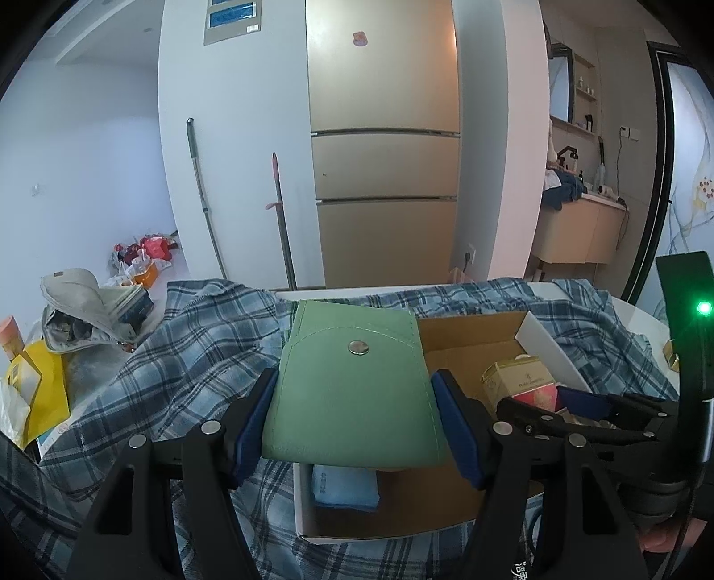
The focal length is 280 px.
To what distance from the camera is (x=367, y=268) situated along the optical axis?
42.17 inches

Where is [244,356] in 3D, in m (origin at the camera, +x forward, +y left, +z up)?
(0.259, 0.114, -0.057)

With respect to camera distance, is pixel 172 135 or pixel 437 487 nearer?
pixel 437 487

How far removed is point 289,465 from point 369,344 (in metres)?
0.123

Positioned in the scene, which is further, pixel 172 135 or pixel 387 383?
pixel 172 135

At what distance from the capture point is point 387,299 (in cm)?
36.1

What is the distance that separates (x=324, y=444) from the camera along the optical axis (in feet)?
0.285

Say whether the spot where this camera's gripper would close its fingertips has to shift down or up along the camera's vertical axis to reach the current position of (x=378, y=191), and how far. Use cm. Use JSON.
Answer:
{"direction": "up", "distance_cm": 41.9}

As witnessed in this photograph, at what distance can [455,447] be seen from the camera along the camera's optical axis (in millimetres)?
77

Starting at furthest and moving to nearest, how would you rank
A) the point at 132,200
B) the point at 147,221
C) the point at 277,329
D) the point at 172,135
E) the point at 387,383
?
the point at 147,221 > the point at 132,200 > the point at 172,135 > the point at 277,329 > the point at 387,383

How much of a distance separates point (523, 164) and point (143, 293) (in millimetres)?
1334

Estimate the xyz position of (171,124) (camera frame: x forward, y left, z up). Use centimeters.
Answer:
(102.8, 104.3, 99.2)

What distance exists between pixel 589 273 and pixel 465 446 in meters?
2.356

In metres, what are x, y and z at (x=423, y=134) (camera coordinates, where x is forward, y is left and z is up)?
(0.795, -0.228, 0.570)

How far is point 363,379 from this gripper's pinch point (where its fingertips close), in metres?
0.019

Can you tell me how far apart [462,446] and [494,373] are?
12.2 centimetres

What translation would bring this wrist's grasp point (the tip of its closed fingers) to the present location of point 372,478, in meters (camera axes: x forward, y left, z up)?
(0.014, -0.010, -0.075)

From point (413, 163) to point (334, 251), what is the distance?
441 mm

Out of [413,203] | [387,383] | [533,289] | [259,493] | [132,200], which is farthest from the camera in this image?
[132,200]

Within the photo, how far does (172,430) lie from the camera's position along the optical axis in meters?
0.169

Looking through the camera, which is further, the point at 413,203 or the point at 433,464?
the point at 413,203

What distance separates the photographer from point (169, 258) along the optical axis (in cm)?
233.8

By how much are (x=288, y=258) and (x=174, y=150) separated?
3.217ft

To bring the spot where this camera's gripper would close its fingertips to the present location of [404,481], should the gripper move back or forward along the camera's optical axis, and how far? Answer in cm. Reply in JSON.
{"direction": "forward", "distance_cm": 3.2}

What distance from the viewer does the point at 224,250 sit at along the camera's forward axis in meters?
1.502

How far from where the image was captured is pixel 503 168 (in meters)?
0.946

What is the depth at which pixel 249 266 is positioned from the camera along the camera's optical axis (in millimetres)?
1581
